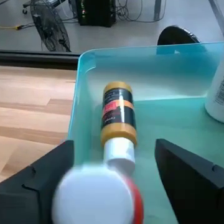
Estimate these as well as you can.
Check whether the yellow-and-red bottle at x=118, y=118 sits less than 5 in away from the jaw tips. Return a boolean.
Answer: true
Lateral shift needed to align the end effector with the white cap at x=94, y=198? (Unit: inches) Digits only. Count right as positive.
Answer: -0.5
